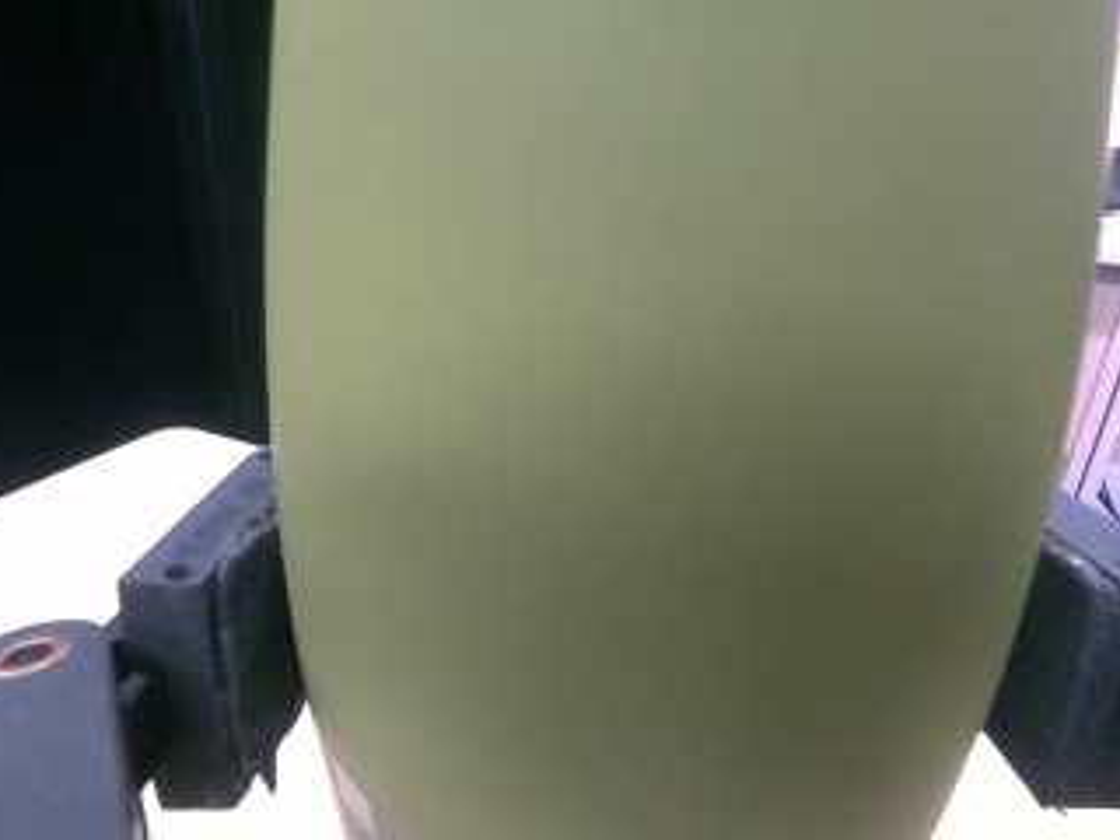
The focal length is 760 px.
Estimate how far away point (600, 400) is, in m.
0.050
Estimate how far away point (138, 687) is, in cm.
6.8
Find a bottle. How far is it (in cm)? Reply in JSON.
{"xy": [684, 383], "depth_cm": 4.9}
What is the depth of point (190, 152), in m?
1.369
